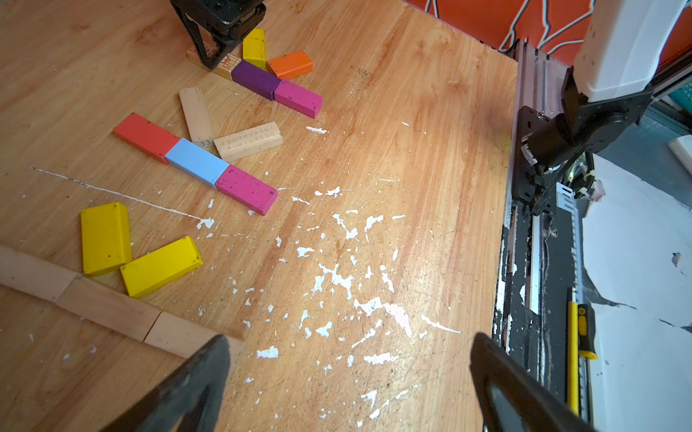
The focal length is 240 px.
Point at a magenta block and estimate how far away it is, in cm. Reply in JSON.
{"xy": [298, 98], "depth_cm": 33.2}
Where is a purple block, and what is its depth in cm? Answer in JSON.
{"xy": [255, 79], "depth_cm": 32.8}
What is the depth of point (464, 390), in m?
0.257
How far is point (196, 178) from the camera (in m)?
0.269
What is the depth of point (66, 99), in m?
0.273
